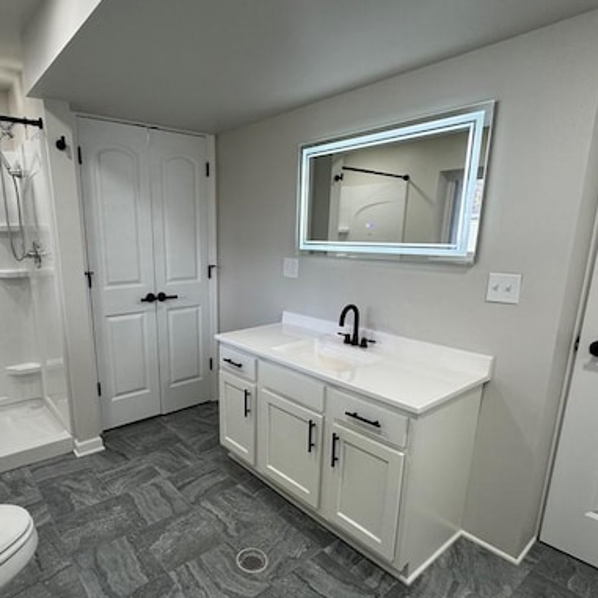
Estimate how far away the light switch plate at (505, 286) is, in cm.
169.0
